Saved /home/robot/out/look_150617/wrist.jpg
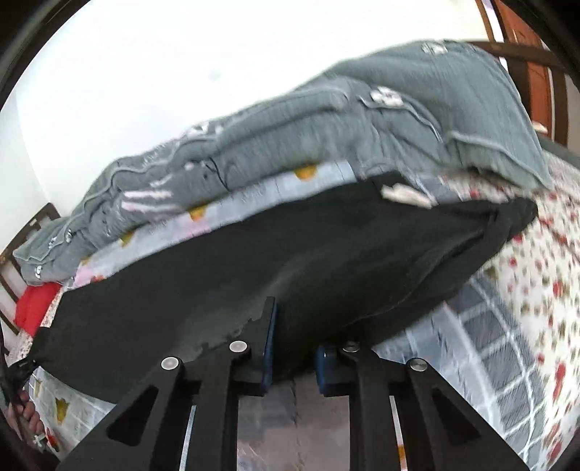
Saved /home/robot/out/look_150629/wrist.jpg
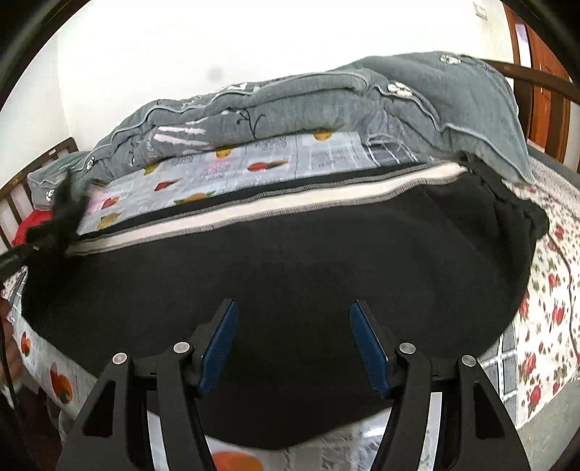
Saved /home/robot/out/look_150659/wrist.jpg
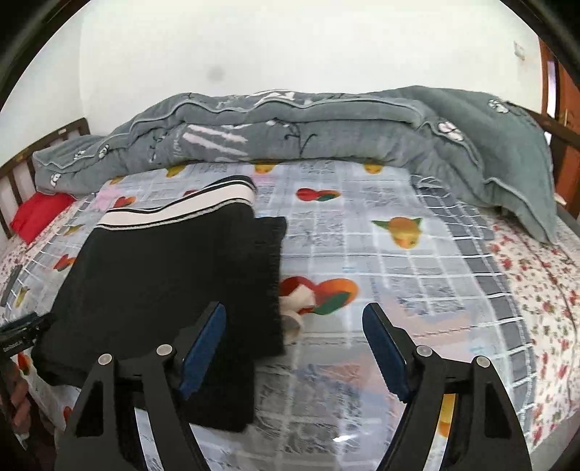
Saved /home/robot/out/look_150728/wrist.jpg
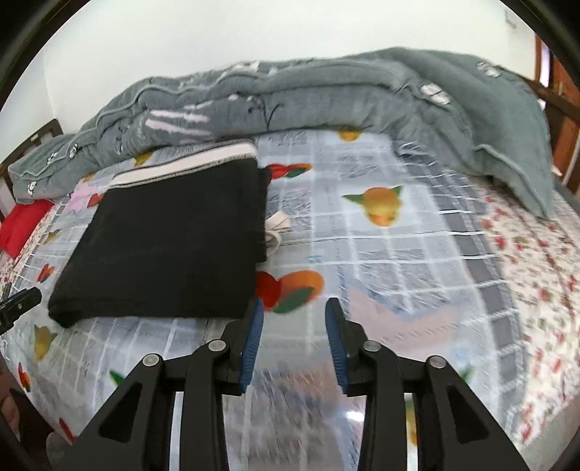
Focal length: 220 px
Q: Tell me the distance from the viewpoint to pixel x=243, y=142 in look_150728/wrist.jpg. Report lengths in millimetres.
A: Around 283 millimeters.
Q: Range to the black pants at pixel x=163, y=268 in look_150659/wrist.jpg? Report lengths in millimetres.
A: Around 197 millimeters.
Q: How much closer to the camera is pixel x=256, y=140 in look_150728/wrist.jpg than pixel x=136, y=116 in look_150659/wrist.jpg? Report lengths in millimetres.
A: 112 millimeters.
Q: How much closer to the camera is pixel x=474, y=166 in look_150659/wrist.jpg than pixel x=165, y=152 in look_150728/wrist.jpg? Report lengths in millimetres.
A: 75 millimeters.
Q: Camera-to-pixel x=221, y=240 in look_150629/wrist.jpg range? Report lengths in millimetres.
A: Around 229 millimeters.
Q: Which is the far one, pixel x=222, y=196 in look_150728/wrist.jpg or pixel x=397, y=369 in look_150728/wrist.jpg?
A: Pixel x=222, y=196 in look_150728/wrist.jpg.
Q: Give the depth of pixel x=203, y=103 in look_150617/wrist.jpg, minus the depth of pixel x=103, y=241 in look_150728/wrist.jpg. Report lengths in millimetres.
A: 347 millimeters.
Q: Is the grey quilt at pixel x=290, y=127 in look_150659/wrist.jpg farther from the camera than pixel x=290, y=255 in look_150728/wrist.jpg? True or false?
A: True.
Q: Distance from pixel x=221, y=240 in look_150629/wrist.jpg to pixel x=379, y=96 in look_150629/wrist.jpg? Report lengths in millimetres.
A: Around 487 millimeters.
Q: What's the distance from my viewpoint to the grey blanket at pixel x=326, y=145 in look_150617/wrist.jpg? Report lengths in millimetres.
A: Around 377 millimeters.
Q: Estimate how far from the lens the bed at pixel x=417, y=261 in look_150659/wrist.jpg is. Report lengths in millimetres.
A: Around 249 millimeters.
